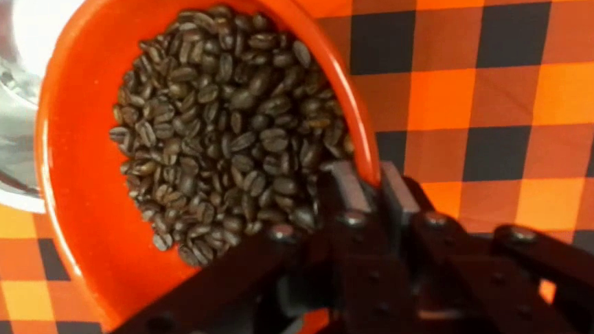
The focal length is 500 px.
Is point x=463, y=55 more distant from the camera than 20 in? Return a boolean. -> false
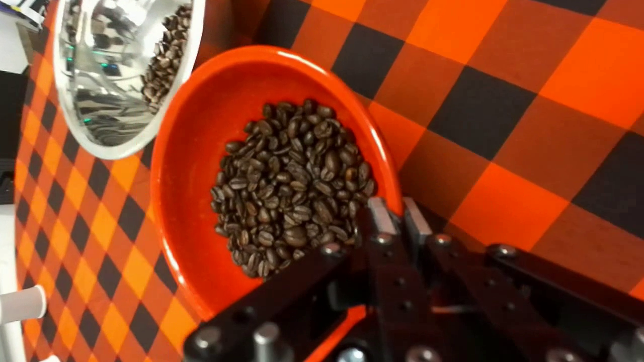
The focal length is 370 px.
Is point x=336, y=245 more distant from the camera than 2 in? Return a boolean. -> true
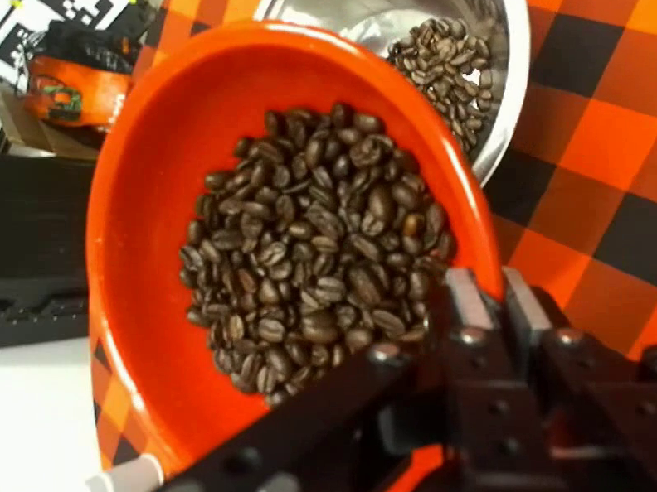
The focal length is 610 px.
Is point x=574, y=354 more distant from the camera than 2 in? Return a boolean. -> true
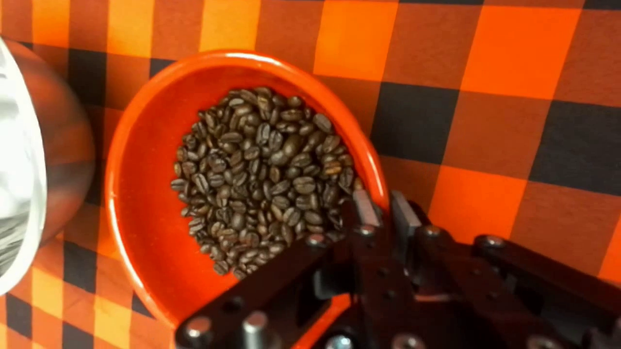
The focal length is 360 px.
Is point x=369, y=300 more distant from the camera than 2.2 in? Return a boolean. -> true
